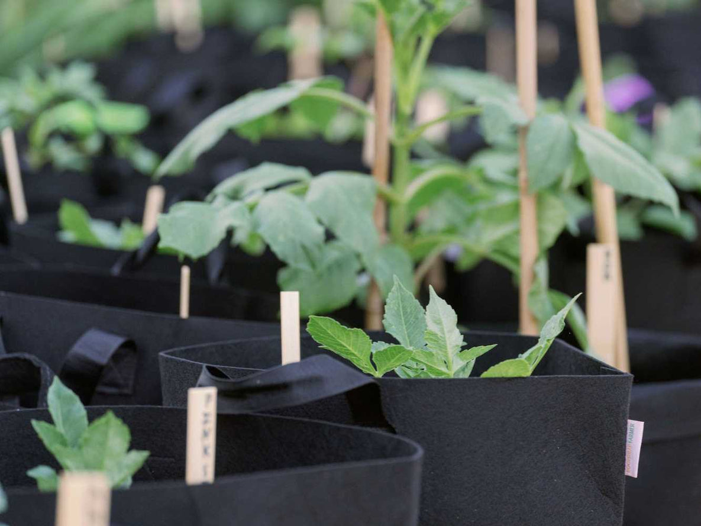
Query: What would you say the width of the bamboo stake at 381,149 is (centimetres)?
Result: 1.5 centimetres
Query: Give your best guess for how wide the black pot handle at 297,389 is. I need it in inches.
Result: 1.2 inches
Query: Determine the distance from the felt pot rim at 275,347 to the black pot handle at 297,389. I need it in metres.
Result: 0.153 metres
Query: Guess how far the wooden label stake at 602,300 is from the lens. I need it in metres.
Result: 1.246 metres
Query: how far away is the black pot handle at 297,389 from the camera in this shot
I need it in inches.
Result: 37.6 inches
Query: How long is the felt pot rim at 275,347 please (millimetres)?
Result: 338 millimetres
